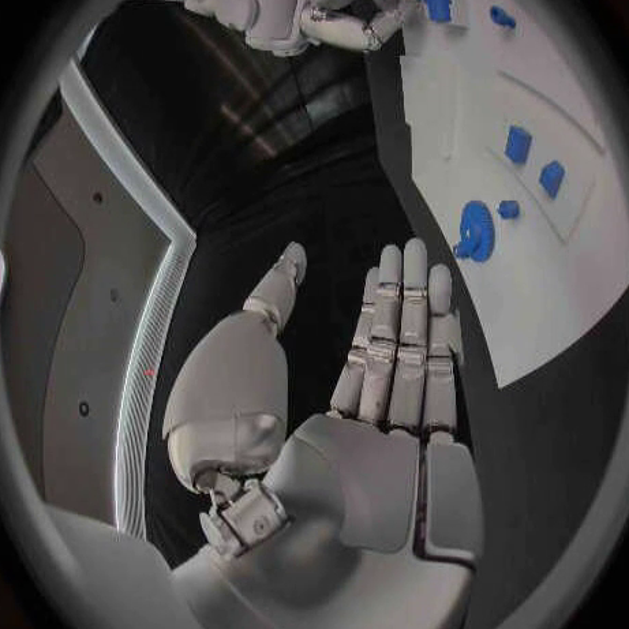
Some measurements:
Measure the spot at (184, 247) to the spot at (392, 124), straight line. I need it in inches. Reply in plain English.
69.1 inches
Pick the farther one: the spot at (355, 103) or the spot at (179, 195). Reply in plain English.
Farther: the spot at (179, 195)
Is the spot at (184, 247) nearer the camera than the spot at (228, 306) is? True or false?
False.
